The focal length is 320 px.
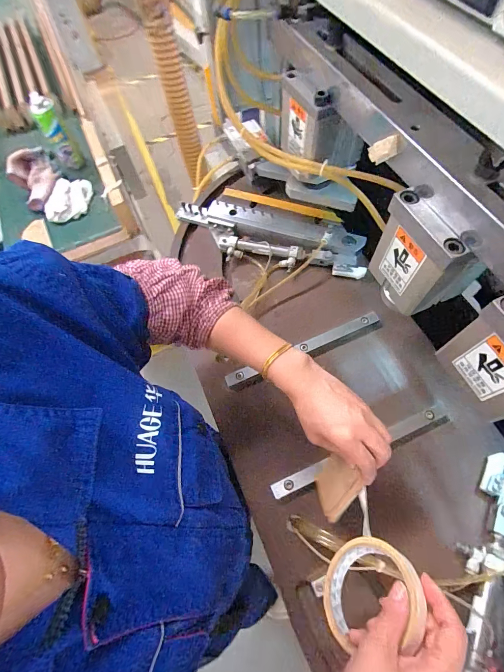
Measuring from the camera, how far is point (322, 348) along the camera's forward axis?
1.833 ft

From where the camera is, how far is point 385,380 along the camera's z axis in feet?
1.725

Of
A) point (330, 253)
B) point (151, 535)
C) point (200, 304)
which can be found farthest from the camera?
point (330, 253)

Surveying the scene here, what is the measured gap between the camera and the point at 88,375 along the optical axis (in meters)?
0.245

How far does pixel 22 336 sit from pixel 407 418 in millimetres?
495

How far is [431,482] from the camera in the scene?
476 mm

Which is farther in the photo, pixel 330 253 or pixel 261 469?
pixel 330 253

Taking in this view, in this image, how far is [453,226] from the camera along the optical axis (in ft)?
1.066

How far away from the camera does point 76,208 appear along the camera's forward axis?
86.0cm

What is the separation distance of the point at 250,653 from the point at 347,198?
1.110 meters

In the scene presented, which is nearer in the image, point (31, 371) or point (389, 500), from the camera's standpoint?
point (31, 371)

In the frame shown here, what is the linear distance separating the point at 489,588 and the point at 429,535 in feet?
0.254

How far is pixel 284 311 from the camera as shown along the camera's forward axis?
0.607 meters

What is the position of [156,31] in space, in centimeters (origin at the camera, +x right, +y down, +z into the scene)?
(-34.6, -110.2, 117.0)

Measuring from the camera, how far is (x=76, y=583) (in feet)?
0.644

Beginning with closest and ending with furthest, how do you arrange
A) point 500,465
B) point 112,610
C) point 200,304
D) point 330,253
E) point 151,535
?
point 112,610
point 151,535
point 200,304
point 500,465
point 330,253

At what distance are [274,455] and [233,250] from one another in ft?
1.273

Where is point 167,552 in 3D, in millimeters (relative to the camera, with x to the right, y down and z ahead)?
(-66, 169, 253)

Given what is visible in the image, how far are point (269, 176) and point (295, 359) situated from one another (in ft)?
1.664

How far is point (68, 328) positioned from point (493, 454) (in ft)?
1.828

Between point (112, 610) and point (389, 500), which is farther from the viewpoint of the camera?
point (389, 500)

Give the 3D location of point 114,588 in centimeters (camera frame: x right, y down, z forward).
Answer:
(-9.1, 16.7, 21.3)

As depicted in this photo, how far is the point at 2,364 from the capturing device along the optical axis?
20.6 centimetres
